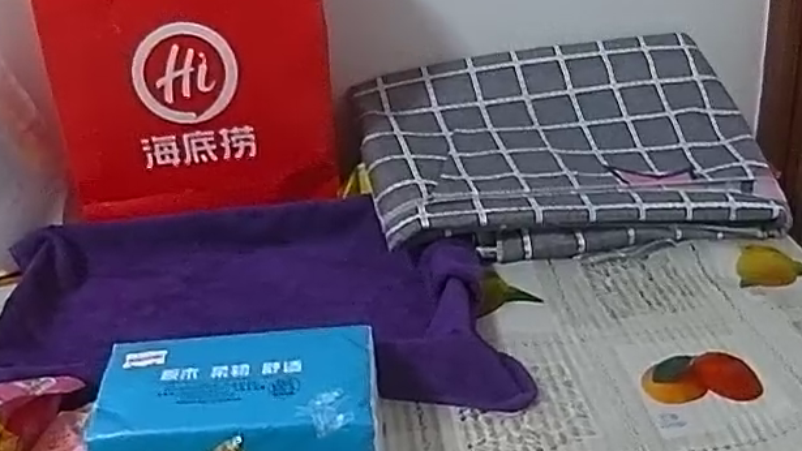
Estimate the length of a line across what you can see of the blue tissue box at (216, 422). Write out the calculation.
Physical size: about 15.5 cm
Edge pixels: (84, 433), (376, 411)
Size in pixels = sqrt((376 - 84)^2 + (433 - 411)^2) = 293 px
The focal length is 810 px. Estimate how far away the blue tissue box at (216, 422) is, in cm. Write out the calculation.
Distance = focal length * physical size / size in pixels = 810 * 15.5 / 293 = 42.8 cm
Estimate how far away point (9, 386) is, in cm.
43.6
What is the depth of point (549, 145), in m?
0.67
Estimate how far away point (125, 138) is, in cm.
62.6
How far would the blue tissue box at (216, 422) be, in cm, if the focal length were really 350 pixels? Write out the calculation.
Distance = focal length * physical size / size in pixels = 350 * 15.5 / 293 = 18.5 cm
